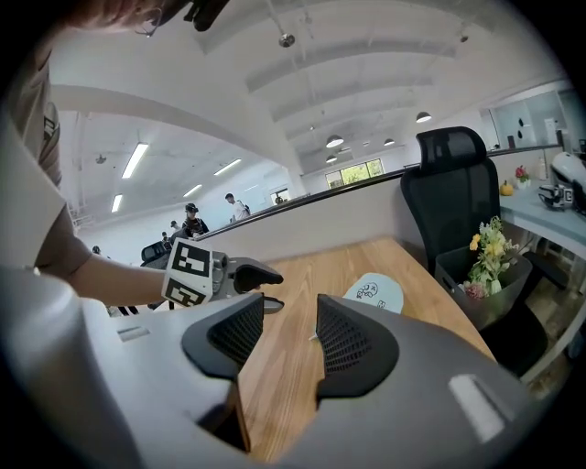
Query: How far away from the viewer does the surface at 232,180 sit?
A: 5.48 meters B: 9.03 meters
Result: A
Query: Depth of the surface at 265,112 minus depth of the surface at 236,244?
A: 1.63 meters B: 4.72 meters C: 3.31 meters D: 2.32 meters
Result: D
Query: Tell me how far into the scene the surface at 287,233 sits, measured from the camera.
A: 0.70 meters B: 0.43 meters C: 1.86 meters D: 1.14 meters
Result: A
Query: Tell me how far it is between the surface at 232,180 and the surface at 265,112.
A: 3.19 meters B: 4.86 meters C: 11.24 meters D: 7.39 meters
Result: A
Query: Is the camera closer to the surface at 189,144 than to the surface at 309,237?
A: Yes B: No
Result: B
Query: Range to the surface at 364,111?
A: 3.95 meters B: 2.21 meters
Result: A
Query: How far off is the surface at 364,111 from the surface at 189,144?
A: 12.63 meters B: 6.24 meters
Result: B
